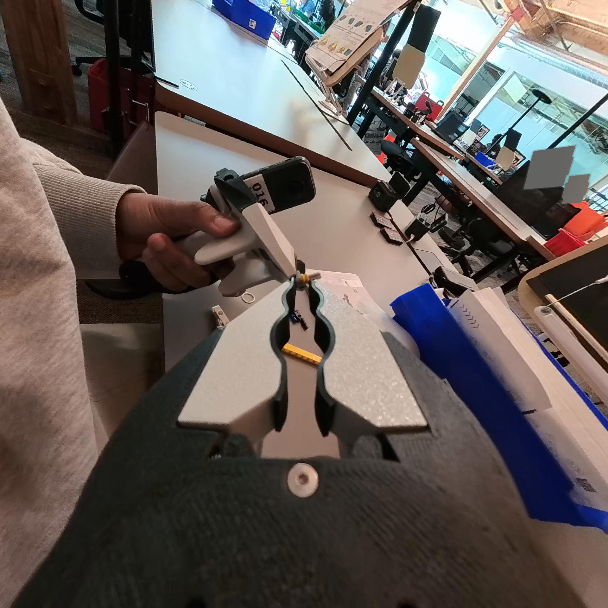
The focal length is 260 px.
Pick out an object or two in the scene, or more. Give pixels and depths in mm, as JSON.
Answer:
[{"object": "blue bin", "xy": [460, 378], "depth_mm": 323}, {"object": "yellow beam", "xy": [302, 354], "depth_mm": 303}]

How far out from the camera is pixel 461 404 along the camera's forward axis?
6.9cm

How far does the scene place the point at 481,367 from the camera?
0.984 ft

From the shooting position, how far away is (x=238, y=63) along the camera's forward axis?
87.8 cm

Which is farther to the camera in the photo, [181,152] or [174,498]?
[181,152]

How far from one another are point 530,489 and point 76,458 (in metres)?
0.39

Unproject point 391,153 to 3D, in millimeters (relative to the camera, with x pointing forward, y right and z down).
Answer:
(2677, 919, -1577)

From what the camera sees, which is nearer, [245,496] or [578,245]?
[245,496]

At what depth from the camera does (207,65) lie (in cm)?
70.7

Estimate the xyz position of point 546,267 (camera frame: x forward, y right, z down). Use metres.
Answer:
(0.429, 0.407, -0.062)

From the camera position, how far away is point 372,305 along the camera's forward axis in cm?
42.9

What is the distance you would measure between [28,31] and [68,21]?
1.76 metres

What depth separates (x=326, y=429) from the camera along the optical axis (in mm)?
79

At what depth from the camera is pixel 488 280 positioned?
3.10 metres

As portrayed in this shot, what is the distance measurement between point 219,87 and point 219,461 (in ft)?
2.80

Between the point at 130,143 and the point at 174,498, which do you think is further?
the point at 130,143

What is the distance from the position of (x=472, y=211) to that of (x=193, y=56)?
6.013ft

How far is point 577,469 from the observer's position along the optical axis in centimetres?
23.5
